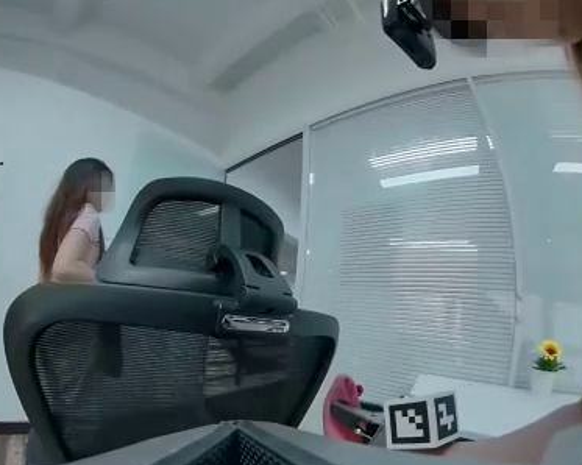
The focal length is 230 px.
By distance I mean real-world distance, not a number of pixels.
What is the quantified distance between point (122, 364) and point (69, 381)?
0.206 ft

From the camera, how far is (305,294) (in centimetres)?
141.2

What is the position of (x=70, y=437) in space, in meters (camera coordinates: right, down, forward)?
(-0.242, 0.220, 0.121)

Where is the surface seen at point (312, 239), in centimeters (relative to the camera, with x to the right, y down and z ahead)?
(13.5, 4.2, 150.9)

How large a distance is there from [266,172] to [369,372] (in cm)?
164.2

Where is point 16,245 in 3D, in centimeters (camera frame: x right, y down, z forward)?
(-156.1, -5.6, 82.3)

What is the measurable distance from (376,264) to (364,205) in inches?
13.83

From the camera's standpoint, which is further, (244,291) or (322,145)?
(322,145)

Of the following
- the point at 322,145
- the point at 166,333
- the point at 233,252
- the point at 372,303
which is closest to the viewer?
the point at 166,333

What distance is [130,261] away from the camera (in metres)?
0.271

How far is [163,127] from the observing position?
1889 mm

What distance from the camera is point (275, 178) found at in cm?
194.1

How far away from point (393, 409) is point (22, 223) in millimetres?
1851

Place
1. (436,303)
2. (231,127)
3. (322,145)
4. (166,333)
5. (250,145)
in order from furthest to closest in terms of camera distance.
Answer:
(231,127), (250,145), (322,145), (436,303), (166,333)

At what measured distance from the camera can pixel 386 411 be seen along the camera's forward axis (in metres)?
0.255

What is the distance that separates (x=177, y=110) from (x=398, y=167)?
6.389ft

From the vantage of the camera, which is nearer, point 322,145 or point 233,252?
point 233,252

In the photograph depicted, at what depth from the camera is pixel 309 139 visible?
1.778 m

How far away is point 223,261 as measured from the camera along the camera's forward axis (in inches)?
11.82

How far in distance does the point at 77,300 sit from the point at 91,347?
51mm

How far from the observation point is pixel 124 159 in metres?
1.527

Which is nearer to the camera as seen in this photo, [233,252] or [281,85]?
[233,252]

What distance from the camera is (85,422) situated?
5.46 inches
